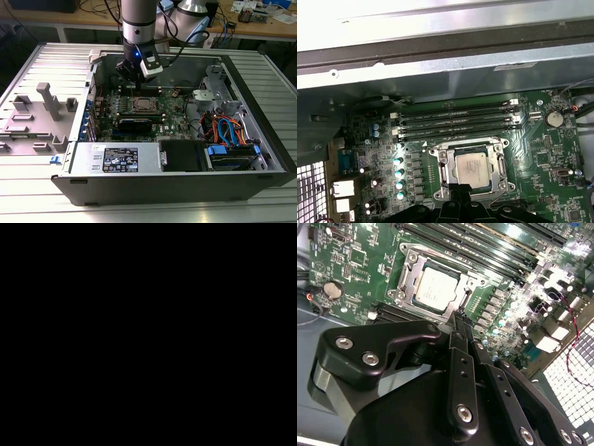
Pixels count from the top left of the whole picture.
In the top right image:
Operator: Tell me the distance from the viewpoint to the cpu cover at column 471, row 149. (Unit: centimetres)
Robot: 23.1 cm.
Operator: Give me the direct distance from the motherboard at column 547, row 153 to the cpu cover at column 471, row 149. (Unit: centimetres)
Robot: 9.9 cm.
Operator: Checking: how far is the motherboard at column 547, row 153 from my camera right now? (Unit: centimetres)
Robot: 23.4 cm.
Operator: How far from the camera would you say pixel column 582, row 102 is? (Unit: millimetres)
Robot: 255 mm.
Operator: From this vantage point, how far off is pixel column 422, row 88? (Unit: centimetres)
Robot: 18.3 cm.
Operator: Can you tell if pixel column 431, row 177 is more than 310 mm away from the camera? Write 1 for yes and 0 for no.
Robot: 0
